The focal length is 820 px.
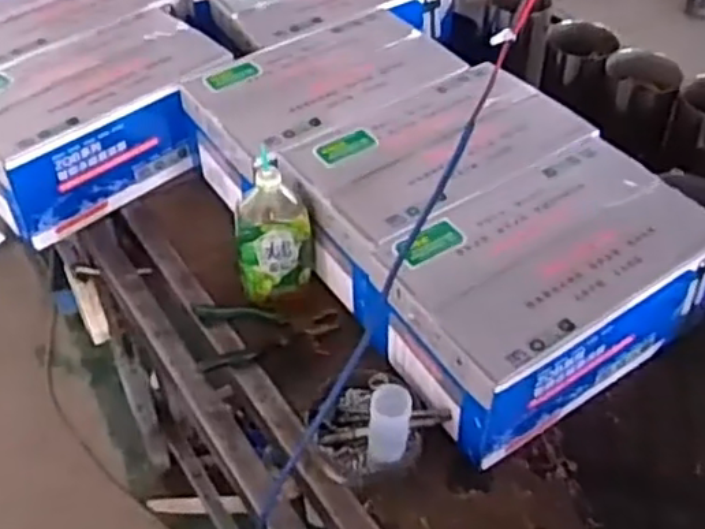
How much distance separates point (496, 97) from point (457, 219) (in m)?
0.268

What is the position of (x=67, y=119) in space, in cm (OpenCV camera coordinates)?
(-42.0, -21.6, 119.4)

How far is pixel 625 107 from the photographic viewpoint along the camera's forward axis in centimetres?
134.8

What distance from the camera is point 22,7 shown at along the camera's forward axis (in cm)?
141.0

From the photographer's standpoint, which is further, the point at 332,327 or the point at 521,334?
the point at 332,327

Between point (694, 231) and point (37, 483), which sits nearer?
point (694, 231)

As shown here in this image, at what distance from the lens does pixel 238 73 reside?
127.7 centimetres

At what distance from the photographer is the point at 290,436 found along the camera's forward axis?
3.371ft

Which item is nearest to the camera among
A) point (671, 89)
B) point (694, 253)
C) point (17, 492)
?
point (694, 253)

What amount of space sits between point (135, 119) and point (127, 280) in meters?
0.256

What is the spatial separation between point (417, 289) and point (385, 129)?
0.318 metres

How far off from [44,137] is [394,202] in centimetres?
52.0

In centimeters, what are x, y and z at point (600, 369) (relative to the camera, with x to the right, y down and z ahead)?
(31.0, 12.8, 103.9)

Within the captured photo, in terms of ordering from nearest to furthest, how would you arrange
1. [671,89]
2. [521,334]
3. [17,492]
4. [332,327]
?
[521,334], [332,327], [671,89], [17,492]

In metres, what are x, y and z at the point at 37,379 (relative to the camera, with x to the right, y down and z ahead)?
(-0.799, 0.285, 2.115)

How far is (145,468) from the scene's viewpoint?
1.906 m

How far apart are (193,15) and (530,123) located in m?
0.670

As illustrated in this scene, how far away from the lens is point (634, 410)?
1067 millimetres

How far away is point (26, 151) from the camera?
1.151 meters

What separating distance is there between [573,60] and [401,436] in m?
0.810

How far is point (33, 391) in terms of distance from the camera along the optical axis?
82.28 inches

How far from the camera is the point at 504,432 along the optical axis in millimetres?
954

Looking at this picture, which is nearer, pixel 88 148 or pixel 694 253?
pixel 694 253
